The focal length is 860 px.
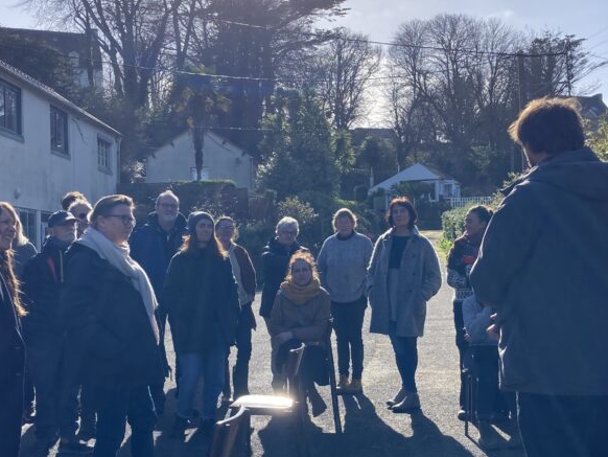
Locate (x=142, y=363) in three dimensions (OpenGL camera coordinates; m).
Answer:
(-0.92, -0.77, -4.92)

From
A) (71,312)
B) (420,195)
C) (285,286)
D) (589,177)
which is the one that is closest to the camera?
(589,177)

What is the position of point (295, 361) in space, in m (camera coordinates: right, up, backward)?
(-0.06, -0.94, -6.08)

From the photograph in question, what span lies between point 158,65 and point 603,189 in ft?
139

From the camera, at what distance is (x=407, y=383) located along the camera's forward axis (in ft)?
26.8

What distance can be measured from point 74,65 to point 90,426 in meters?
34.7

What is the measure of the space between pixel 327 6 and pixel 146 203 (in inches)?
676

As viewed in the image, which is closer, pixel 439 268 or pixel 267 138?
pixel 439 268

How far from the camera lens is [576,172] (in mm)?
3237

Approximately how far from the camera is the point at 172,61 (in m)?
44.8

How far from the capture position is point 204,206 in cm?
3115

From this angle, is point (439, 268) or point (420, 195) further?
point (420, 195)

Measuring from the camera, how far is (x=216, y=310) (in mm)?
7123

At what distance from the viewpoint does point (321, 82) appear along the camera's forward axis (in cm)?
5373

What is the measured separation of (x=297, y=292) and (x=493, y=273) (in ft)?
15.4

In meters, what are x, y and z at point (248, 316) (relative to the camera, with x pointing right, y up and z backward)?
(-0.55, -0.87, -8.48)

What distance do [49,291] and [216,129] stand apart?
4719cm

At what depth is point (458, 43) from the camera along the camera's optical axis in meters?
59.9

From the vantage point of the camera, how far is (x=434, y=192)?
202 feet

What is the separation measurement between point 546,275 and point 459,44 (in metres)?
58.9

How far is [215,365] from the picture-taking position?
284 inches

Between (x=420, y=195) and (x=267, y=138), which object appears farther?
(x=420, y=195)

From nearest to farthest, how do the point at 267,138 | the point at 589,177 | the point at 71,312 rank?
1. the point at 589,177
2. the point at 71,312
3. the point at 267,138
